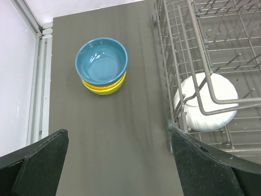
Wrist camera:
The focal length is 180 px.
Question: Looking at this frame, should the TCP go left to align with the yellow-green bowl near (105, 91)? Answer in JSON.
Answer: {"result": true}

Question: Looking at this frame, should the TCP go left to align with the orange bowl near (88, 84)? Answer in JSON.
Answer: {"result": true}

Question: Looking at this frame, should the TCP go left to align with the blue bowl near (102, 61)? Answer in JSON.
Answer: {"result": true}

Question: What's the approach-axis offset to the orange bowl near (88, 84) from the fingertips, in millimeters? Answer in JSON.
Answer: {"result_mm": 215}

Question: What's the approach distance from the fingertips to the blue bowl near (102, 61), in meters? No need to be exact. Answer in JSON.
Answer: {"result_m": 0.28}

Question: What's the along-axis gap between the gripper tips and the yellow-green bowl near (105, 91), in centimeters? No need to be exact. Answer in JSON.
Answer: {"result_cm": 22}

